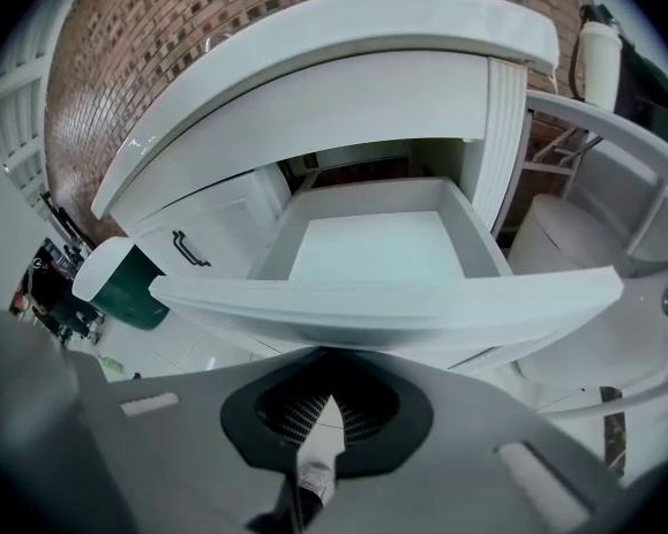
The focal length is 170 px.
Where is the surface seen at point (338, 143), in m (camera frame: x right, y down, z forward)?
(0.005, -0.142, 0.174)

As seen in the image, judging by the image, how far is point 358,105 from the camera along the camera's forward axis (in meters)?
0.140

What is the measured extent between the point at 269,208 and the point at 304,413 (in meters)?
0.262

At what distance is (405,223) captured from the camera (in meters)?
0.241

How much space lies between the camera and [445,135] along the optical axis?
14.2cm

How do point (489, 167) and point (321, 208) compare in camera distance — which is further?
point (321, 208)

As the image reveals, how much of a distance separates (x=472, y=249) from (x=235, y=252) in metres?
0.416

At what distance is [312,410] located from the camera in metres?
0.084

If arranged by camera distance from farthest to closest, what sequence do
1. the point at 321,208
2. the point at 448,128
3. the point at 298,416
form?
1. the point at 321,208
2. the point at 448,128
3. the point at 298,416

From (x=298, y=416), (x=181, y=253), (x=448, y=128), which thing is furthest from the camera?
(x=181, y=253)

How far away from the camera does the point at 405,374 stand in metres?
0.066

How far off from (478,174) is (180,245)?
24.25 inches

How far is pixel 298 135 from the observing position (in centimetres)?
17.2

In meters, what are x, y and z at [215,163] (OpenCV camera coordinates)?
(-0.177, -0.152, 0.205)

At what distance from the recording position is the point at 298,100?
0.141 metres

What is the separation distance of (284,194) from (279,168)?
45 millimetres

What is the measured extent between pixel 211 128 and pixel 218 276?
39.0 centimetres

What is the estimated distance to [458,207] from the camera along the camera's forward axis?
0.186 metres

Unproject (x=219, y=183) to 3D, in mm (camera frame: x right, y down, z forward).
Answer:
(-183, -131, 233)

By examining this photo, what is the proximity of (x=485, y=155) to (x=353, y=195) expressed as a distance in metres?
0.189

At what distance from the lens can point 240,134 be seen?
173 mm

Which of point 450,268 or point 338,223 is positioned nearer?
point 450,268
